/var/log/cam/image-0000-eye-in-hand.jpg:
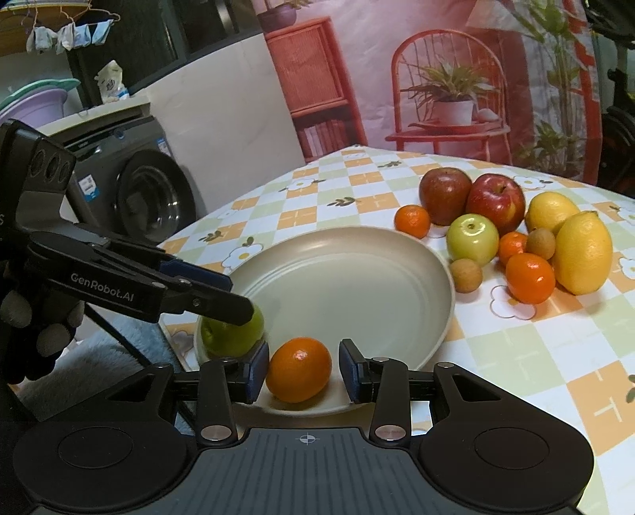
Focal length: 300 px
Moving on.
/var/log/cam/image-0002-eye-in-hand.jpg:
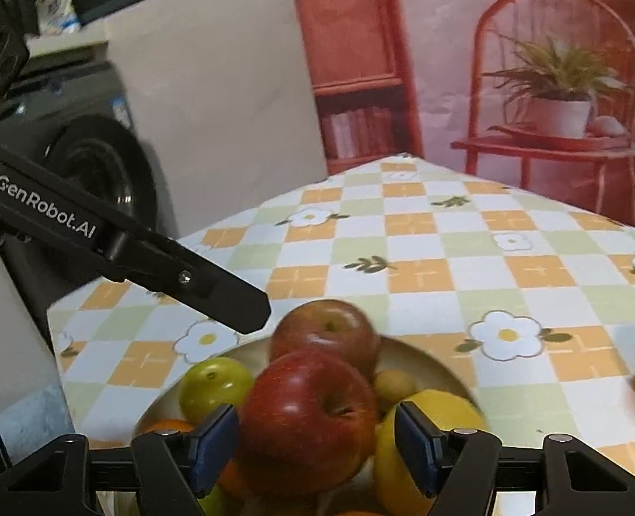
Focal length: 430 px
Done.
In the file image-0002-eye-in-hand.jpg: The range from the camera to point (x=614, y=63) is 27.2 inches.
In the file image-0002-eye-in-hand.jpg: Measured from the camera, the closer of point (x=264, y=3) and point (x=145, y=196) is point (x=264, y=3).
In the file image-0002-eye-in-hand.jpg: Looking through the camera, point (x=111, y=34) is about 44.2 inches away.
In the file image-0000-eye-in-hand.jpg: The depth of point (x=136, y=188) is 41.0 inches.
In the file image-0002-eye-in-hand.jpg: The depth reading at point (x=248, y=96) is 46.1 inches.
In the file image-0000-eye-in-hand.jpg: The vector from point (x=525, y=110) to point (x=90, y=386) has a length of 49.1 inches.
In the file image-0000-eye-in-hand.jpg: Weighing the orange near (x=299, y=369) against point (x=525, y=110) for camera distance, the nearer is the orange near (x=299, y=369).
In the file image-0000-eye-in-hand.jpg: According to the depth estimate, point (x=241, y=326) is 7.4 inches from the camera.
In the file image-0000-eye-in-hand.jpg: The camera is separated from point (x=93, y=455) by 1.5 inches.
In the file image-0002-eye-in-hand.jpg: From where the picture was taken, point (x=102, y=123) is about 41.4 inches away.
